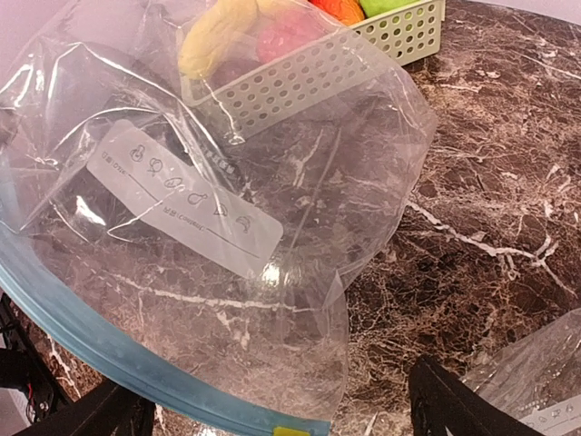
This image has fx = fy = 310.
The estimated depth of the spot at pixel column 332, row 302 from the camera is 0.24 m.
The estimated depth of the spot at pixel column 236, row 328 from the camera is 0.25 m.
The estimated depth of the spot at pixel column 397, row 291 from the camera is 0.23 m.
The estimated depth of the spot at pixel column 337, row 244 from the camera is 0.26 m.
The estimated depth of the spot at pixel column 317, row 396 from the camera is 0.21 m.
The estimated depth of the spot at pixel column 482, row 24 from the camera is 0.29 m.
